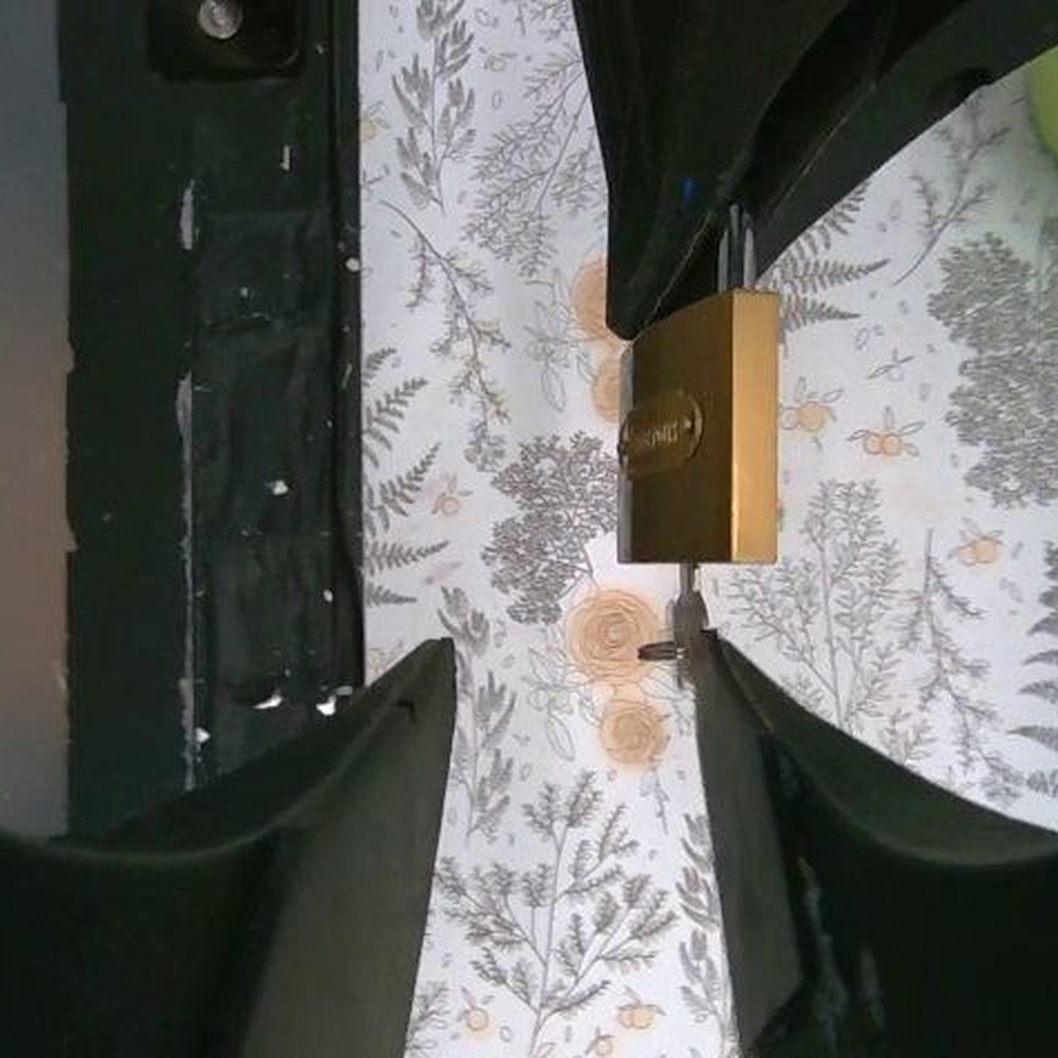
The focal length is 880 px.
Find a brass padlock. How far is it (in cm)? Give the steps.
Position in the image: (700, 373)
Opposite edges: (699, 301), (699, 562)
Size in pixels = 562 − 301 = 261 px
Physical size ≈ 4.4 cm
Distance from the camera = focal length × physical size ÷ size in pixels = 880 × 4.4 ÷ 261 = 14.8 cm
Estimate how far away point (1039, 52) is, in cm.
11.6
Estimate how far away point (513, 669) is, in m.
0.38
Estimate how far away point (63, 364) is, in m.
0.39
